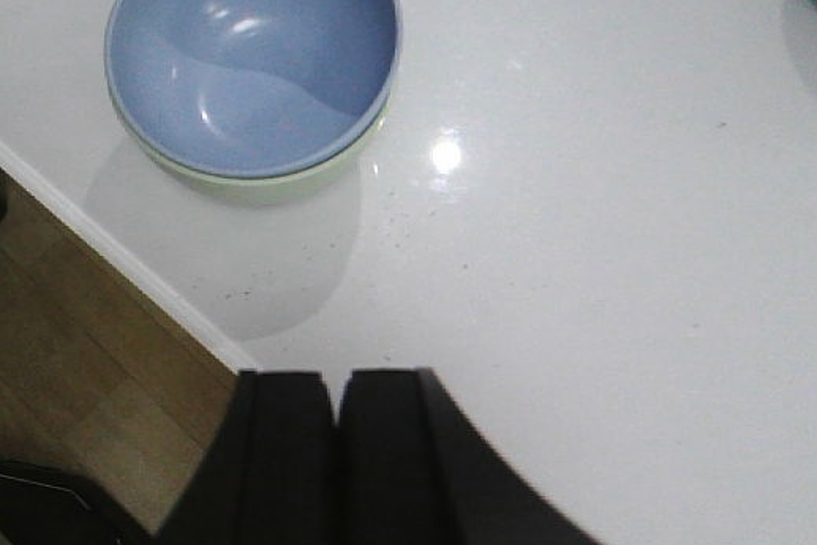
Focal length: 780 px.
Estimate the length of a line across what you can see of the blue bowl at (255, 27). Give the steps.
True size ~ 13.3 cm
Edge pixels: (106, 43), (399, 43)
Size in the image = 399 - 106 = 293 px
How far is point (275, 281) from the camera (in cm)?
37.4
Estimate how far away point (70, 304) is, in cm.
123.8
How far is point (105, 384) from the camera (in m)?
1.18
